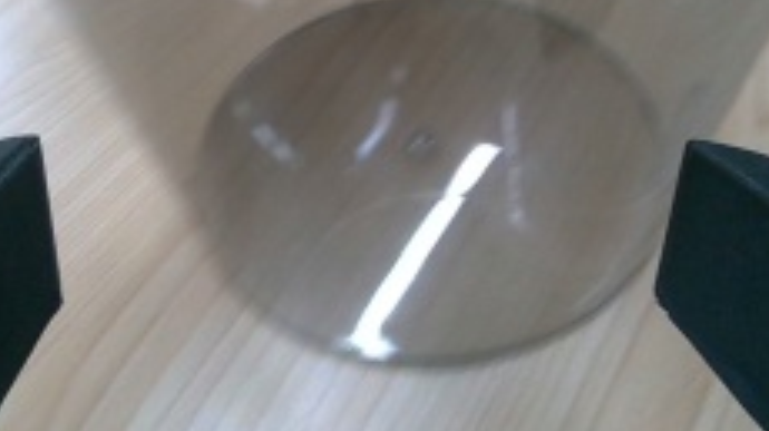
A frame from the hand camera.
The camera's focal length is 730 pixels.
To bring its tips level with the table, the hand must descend 9 cm.
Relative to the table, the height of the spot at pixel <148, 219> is 0 cm.
